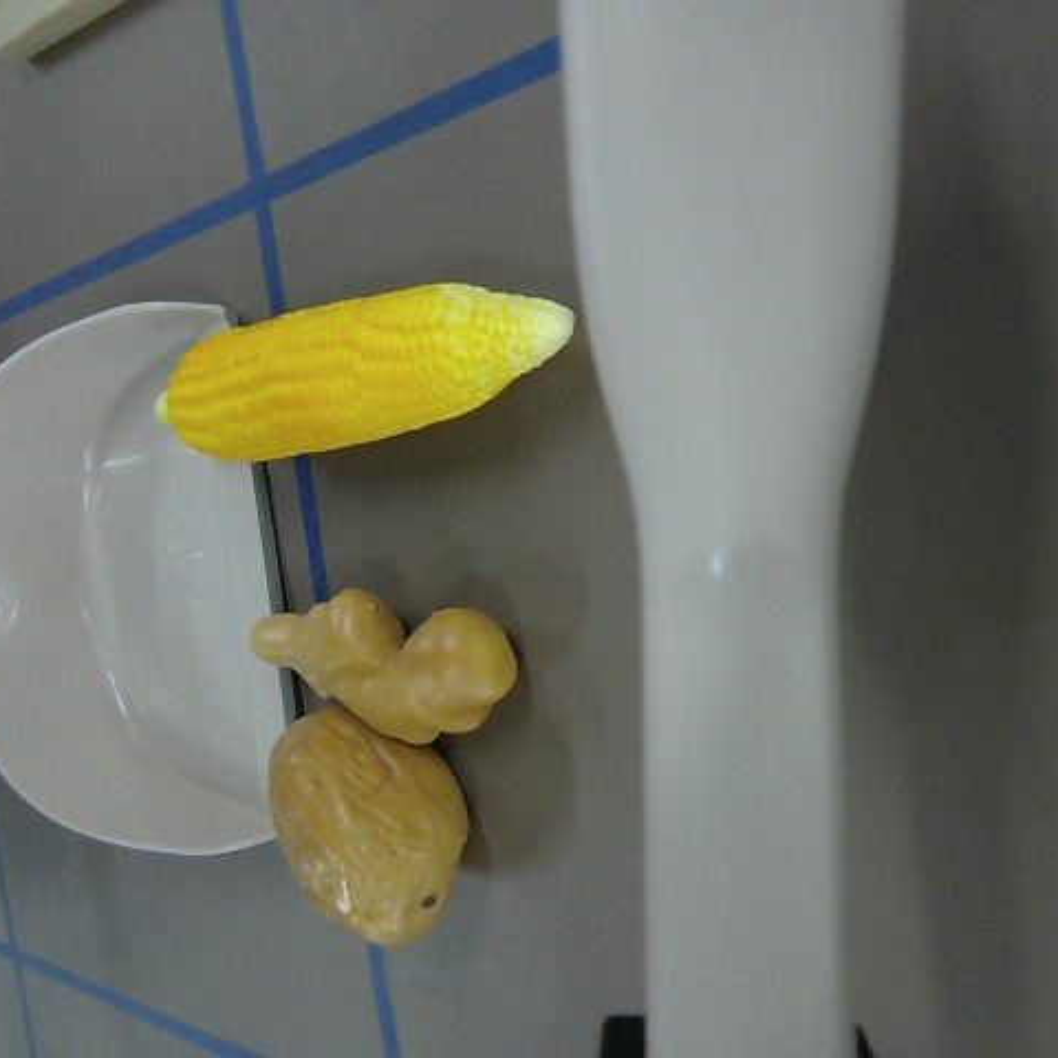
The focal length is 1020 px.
Q1. Would the yellow corn cob have to move leftward in the picture to reach its centre?
A1. no

Q2. Which way should the yellow corn cob slide to get closer to the centre of the photo, left or right?
A2. right

